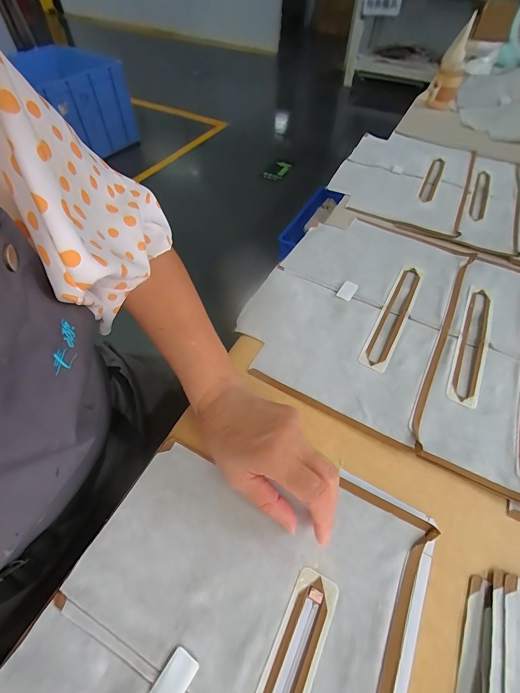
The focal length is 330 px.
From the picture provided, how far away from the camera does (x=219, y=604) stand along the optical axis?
9.69 inches

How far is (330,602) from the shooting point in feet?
0.819

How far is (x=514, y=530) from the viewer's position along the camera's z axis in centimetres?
28.4

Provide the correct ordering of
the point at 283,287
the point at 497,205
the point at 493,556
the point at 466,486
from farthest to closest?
the point at 497,205 > the point at 283,287 > the point at 466,486 > the point at 493,556

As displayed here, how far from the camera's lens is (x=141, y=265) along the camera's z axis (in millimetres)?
290

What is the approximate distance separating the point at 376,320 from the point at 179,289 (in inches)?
9.48

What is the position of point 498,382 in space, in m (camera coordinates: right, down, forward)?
(0.262, 0.040, 0.360)

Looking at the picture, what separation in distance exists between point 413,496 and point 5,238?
14.21 inches

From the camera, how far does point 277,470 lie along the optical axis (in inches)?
9.77

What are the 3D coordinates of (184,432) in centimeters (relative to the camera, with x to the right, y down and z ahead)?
(-7.3, 8.4, 31.8)

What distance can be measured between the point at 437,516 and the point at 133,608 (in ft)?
0.848

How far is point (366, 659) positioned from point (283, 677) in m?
0.059

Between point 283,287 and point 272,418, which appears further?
point 283,287

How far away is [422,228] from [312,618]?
535 mm

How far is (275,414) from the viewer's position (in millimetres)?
285

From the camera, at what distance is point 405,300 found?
1.415 feet

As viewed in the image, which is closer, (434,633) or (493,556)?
(434,633)

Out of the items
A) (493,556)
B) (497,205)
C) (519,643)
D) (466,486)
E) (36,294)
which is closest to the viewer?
(36,294)

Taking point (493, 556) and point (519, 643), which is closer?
point (519, 643)

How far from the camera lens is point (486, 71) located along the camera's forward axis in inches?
37.39

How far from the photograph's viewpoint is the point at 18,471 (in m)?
0.208

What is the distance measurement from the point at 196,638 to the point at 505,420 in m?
0.344

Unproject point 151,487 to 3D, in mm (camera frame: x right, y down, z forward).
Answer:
(-96, 126, 292)
